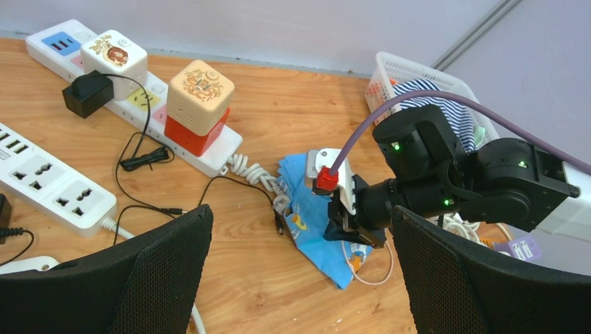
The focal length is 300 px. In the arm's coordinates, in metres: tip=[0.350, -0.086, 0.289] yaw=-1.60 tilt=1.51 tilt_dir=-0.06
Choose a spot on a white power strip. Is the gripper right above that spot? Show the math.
White power strip: pixel (37, 177)
Spot straight below the gripper: (198, 308)
Offset right in the picture ≈ -0.199 m
Offset up in the picture ≈ 0.100 m
Picture right, in the arm's axes = (cos(yaw), sin(yaw)) = (cos(-1.60), sin(-1.60)) = (-0.029, -1.000)
Picture up, in the arm's axes = (-sin(yaw), cos(yaw)) = (1.000, -0.029)
Move = offset right × picture right + offset up × picture up = -0.199 × (-0.029, -1.000) + 0.100 × (1.000, -0.029) = (0.106, 0.196) m
Target = tip + move = (0.350, -0.086) + (0.106, 0.196) = (0.456, 0.110) m
Length of the move = √(0.106² + 0.196²) = 0.223 m
Lined up (within 0.02 m)? 0.223 ≥ 0.02, so no
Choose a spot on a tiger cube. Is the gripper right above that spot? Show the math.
Tiger cube: pixel (200, 88)
Spot straight below the gripper: (198, 308)
Offset right in the picture ≈ -0.068 m
Offset up in the picture ≈ 0.190 m
Picture right, in the arm's axes = (cos(yaw), sin(yaw)) = (cos(-1.60), sin(-1.60)) = (-0.029, -1.000)
Picture up, in the arm's axes = (-sin(yaw), cos(yaw)) = (1.000, -0.029)
Move = offset right × picture right + offset up × picture up = -0.068 × (-0.029, -1.000) + 0.190 × (1.000, -0.029) = (0.192, 0.062) m
Target = tip + move = (0.350, -0.086) + (0.192, 0.062) = (0.542, -0.024) m
Length of the move = √(0.192² + 0.062²) = 0.202 m
Lined up (within 0.02 m)? 0.202 ≥ 0.02, so no
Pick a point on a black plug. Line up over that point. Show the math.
Black plug: pixel (89, 93)
Spot straight below the gripper: (198, 308)
Offset right in the picture ≈ -0.186 m
Offset up in the picture ≈ 0.201 m
Picture right, in the arm's axes = (cos(yaw), sin(yaw)) = (cos(-1.60), sin(-1.60)) = (-0.029, -1.000)
Picture up, in the arm's axes = (-sin(yaw), cos(yaw)) = (1.000, -0.029)
Move = offset right × picture right + offset up × picture up = -0.186 × (-0.029, -1.000) + 0.201 × (1.000, -0.029) = (0.206, 0.180) m
Target = tip + move = (0.350, -0.086) + (0.206, 0.180) = (0.556, 0.094) m
Length of the move = √(0.206² + 0.180²) = 0.274 m
Already lined up (within 0.02 m)? 0.274 ≥ 0.02, so no
